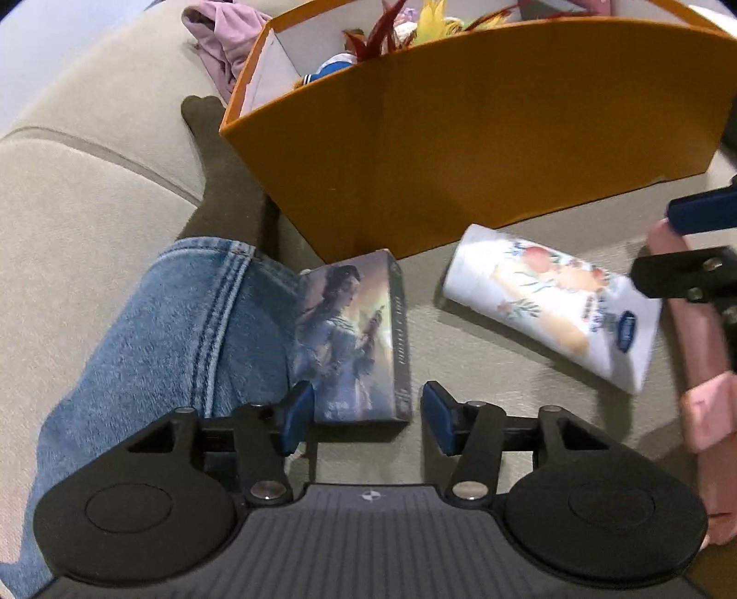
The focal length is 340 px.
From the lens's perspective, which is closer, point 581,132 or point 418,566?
point 418,566

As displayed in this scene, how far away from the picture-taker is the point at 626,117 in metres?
0.11

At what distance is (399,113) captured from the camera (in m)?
0.11

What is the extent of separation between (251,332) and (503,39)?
169 mm

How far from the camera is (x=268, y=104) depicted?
102 millimetres

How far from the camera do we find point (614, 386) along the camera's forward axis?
13.1 cm

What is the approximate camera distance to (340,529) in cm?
5.1

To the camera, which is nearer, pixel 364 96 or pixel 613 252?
pixel 364 96

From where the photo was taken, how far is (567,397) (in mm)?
138

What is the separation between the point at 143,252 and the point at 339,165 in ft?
0.69

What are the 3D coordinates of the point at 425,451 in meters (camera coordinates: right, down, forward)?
(0.026, 0.069, 0.153)

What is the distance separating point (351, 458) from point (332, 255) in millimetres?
107

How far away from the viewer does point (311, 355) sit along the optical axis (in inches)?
6.67

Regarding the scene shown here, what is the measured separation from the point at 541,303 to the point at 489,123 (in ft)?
0.26

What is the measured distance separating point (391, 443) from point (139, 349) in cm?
12.8

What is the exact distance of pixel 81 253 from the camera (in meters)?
0.20

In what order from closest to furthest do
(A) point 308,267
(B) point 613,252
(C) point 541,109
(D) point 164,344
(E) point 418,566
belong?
(E) point 418,566 < (C) point 541,109 < (D) point 164,344 < (B) point 613,252 < (A) point 308,267

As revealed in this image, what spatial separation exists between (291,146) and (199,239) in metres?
0.10

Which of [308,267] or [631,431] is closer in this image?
[631,431]

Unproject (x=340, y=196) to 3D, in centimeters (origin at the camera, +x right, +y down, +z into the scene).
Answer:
(-1.3, -4.9, 14.5)

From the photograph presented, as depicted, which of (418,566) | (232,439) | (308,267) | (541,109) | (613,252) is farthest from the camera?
(308,267)

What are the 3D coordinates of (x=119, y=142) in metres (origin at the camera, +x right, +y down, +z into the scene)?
(-0.256, -0.168, 0.249)

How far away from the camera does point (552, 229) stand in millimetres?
172
